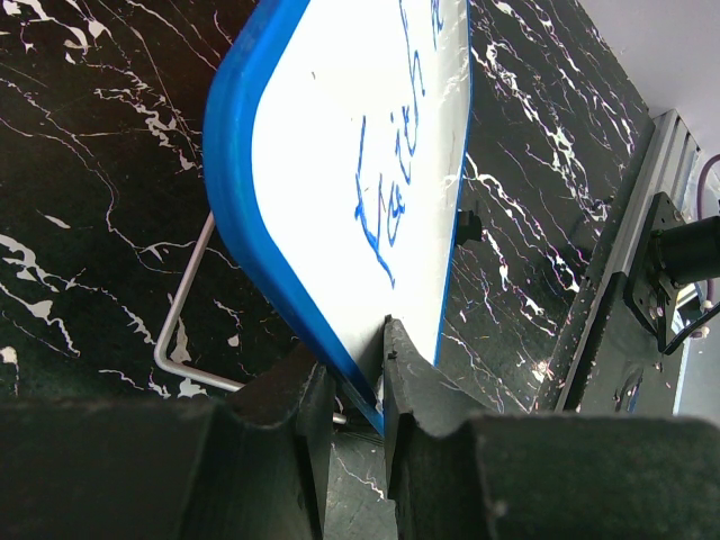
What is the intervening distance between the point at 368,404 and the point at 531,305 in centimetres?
27.5

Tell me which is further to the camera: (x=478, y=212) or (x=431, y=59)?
(x=478, y=212)

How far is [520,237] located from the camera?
373 mm

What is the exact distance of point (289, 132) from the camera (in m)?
0.076

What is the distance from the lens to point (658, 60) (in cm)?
61.7

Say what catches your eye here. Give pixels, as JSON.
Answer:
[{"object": "wire stand", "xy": [177, 311]}]

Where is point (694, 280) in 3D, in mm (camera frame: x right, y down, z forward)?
(355, 7, 462)

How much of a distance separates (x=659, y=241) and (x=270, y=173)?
529 mm

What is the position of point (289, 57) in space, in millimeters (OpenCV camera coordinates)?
(-12, -37, 75)

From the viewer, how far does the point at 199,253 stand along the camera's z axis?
0.224 m

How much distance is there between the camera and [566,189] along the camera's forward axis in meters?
0.434

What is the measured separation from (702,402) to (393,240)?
50.9 cm

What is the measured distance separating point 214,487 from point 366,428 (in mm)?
228

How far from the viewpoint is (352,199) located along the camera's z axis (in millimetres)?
110

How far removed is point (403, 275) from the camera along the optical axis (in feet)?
0.544

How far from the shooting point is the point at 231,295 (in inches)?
8.96

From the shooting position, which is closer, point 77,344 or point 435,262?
point 77,344

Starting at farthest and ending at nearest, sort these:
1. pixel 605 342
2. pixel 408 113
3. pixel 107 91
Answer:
pixel 605 342
pixel 107 91
pixel 408 113
